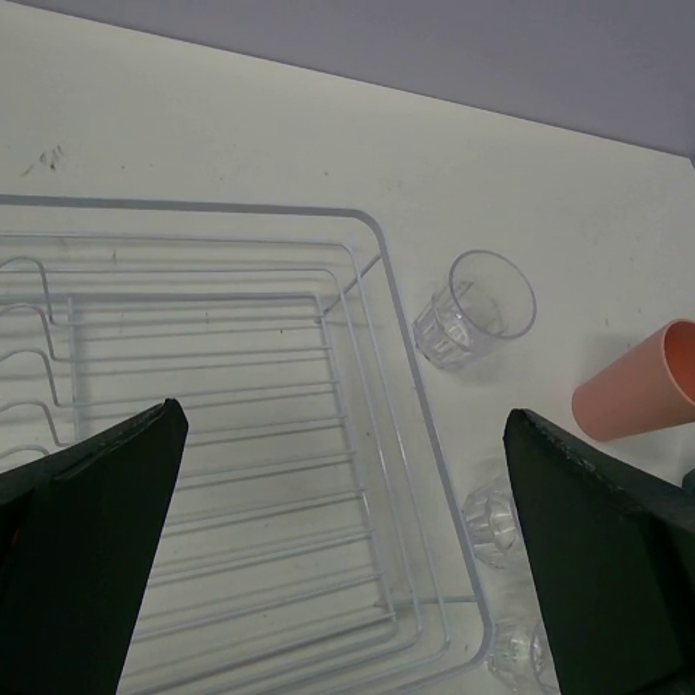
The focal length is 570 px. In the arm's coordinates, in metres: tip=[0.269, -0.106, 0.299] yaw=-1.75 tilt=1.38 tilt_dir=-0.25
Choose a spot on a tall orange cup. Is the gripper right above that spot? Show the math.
Tall orange cup: pixel (649, 384)
Where the gripper would land: (196, 558)
Offset right in the picture ~ 0.333 m
Offset up in the picture ~ 0.148 m
Picture right, in the arm's axes = (cos(yaw), sin(yaw)) = (cos(-1.75), sin(-1.75)) = (-0.178, -0.984)
Picture up, in the arm's axes = (-sin(yaw), cos(yaw)) = (0.984, -0.178)
Move = offset right * picture right + offset up * picture up = 0.333 * (-0.178, -0.984) + 0.148 * (0.984, -0.178) = (0.086, -0.354) m
New position = tip + move = (0.269, -0.106) + (0.086, -0.354) = (0.355, -0.460) m
Length of the move = sqrt(0.086**2 + (-0.354)**2) = 0.364 m
Lined up (within 0.02 m)? 0.364 >= 0.02, so no
